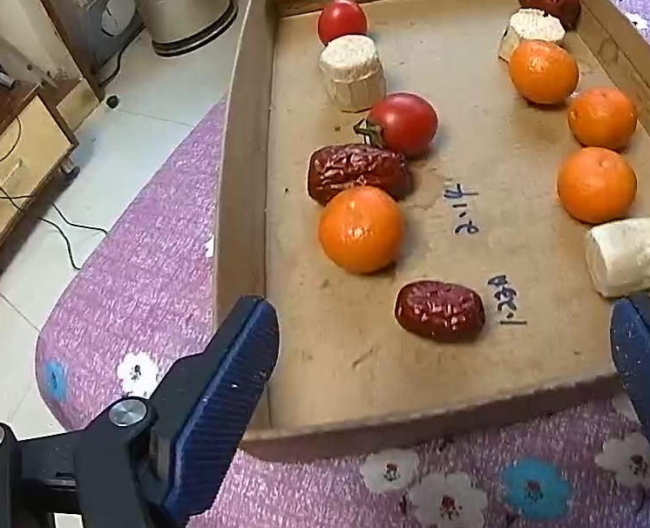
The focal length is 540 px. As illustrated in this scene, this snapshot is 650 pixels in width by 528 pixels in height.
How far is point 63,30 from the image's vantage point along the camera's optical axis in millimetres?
1680

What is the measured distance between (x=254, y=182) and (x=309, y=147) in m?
0.037

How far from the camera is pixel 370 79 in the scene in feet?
0.836

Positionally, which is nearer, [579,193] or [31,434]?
[579,193]

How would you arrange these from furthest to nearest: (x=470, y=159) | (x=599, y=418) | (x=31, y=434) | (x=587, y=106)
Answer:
(x=31, y=434) → (x=470, y=159) → (x=587, y=106) → (x=599, y=418)

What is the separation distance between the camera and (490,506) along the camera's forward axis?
0.161 meters

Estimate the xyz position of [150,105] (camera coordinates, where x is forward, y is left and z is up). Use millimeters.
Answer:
(1778, 635, 522)

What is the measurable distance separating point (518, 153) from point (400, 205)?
0.201 ft

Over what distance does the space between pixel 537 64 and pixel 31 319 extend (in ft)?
4.973

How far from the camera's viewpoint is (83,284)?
0.276 metres

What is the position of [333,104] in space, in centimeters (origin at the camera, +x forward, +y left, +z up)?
(28.0, -0.3, 8.5)

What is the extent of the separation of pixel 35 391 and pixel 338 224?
1349 millimetres

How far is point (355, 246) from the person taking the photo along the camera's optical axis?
20.2 centimetres

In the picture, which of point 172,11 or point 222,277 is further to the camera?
point 172,11

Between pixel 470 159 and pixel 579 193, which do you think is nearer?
pixel 579 193

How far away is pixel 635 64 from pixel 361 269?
17.1cm

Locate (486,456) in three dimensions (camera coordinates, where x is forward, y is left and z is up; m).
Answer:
(0.171, -0.051, -0.068)

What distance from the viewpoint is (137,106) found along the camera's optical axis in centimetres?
180.2

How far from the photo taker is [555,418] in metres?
0.172

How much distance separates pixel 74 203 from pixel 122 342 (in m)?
1.541

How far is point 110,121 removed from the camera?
70.79 inches

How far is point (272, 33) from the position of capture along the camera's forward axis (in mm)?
332

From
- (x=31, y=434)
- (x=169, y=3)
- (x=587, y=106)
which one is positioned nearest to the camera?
(x=587, y=106)
